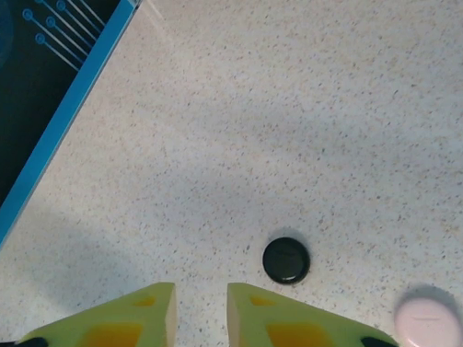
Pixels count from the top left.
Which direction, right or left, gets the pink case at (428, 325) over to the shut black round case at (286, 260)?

left

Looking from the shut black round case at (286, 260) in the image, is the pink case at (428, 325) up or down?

down

